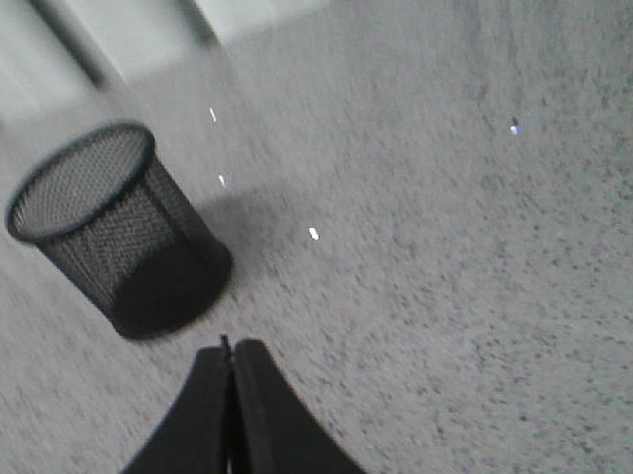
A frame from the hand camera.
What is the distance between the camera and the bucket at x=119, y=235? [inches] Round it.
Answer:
12 inches
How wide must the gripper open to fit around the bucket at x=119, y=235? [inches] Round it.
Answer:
3 inches
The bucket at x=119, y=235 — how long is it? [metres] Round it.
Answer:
0.12 metres
